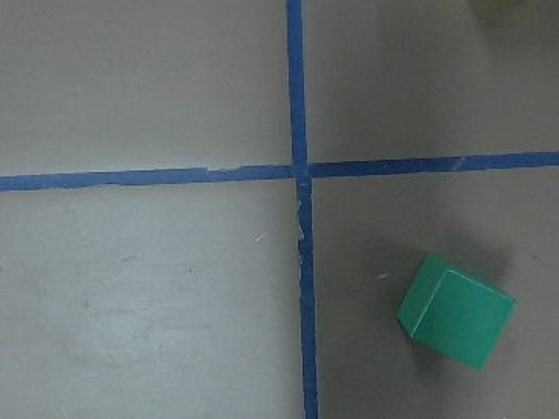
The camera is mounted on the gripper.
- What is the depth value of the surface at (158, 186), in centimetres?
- 48.1 centimetres
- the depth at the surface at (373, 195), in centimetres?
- 48.5 centimetres
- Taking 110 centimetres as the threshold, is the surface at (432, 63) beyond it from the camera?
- No
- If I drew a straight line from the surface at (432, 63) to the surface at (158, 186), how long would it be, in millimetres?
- 197 millimetres
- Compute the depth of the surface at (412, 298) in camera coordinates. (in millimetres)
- 473 millimetres
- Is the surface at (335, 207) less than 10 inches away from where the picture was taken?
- No
